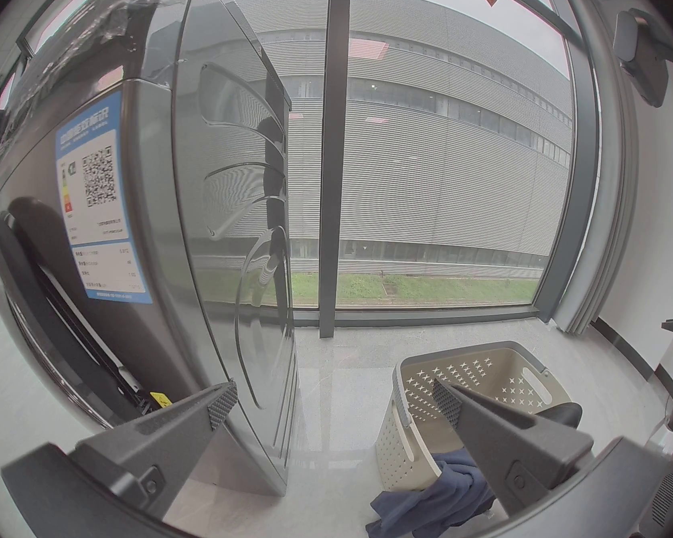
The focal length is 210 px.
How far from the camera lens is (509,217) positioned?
0.892m

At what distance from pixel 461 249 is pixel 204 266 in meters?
1.093

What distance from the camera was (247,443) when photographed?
0.586 ft

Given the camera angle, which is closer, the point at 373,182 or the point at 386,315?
the point at 373,182

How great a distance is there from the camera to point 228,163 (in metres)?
0.152

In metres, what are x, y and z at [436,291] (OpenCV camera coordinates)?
(0.531, 0.116, 1.045)

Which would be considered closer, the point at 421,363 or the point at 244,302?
the point at 244,302

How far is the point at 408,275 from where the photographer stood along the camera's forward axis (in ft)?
3.258

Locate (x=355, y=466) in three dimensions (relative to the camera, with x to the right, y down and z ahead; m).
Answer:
(0.057, 0.530, 0.422)

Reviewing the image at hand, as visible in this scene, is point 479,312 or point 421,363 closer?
point 421,363

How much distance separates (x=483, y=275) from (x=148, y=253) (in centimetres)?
131.4

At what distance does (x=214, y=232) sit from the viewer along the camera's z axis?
141 millimetres

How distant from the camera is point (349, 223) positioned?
2.874 ft

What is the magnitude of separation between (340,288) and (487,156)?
0.939 metres

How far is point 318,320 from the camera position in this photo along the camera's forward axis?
3.148 feet

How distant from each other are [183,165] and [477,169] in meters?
1.085

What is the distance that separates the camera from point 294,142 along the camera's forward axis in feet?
2.295
